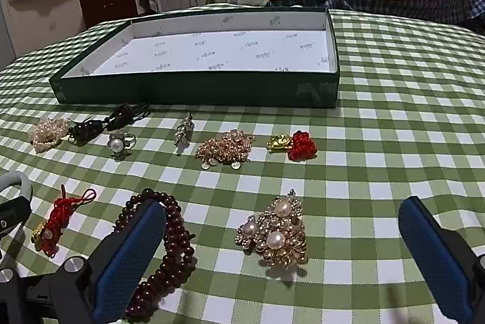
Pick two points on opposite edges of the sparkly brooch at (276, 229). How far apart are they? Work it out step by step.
Real span ≈ 3.8 cm
Edge pixels: (236, 234), (304, 226)
Span in pixels = √((304 − 236)² + (234 − 226)²) = 68 px
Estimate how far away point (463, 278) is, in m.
0.06
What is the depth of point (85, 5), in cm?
170.7
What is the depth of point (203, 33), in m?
0.43
